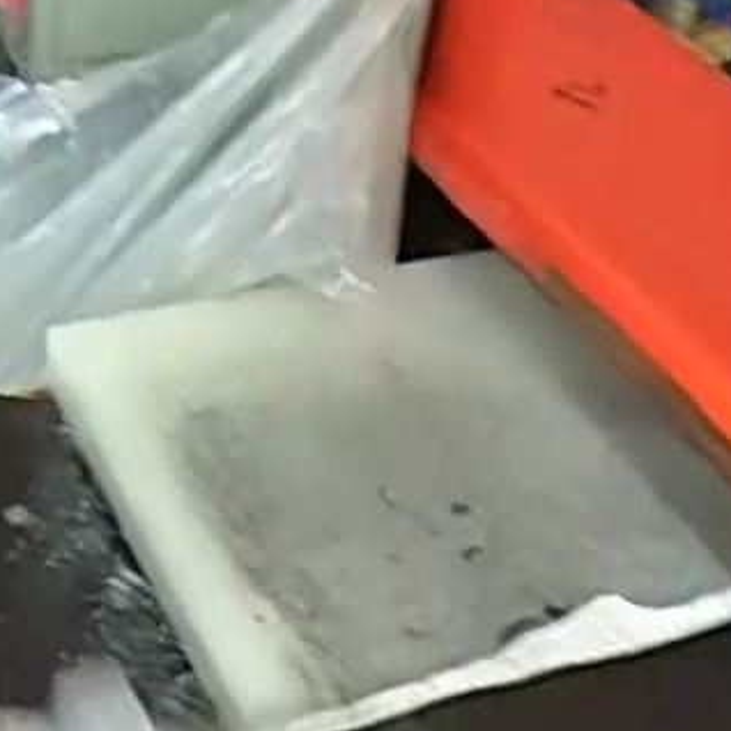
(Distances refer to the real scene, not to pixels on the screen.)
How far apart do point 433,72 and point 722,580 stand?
349mm

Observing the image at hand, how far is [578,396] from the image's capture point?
0.809 m

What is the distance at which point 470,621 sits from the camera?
2.208 feet

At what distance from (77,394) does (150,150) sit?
0.667ft

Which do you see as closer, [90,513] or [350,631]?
[350,631]

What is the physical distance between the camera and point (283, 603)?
0.663 metres

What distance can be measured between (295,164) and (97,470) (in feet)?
0.699

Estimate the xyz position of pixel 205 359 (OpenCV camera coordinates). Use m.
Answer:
(-0.089, -0.003, 0.792)

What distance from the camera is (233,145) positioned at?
87.0cm

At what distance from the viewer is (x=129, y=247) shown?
91.1cm

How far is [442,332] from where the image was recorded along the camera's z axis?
0.830m

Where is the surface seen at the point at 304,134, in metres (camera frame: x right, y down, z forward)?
(-0.036, -0.133, 0.837)

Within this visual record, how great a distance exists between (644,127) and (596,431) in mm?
163

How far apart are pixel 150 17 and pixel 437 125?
55.7 centimetres

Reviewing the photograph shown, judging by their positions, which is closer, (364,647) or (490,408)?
(364,647)

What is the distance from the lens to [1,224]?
3.393 ft

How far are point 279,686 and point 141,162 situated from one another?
397mm

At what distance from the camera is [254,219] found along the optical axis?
847 mm

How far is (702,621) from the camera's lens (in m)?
0.686

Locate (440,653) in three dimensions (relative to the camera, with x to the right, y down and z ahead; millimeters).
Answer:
(34, 132, 655)
